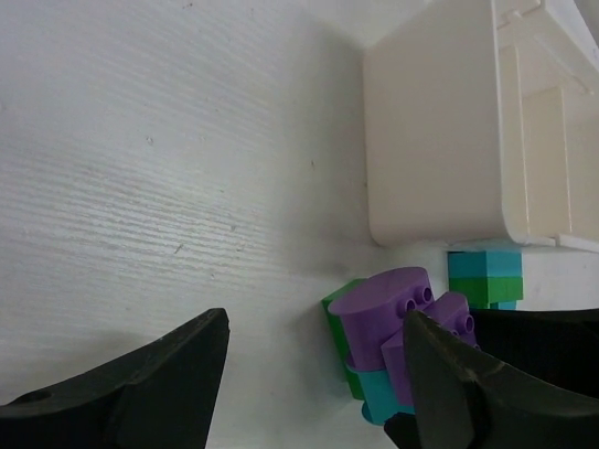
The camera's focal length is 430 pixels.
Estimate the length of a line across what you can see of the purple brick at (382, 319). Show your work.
Real span ≈ 4.8 cm
Endpoints: (346, 336), (431, 299)
Span in pixels = √((431 - 346)² + (336 - 299)²) = 93 px
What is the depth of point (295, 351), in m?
0.221
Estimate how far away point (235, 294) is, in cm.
19.9
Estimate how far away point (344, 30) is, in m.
0.262
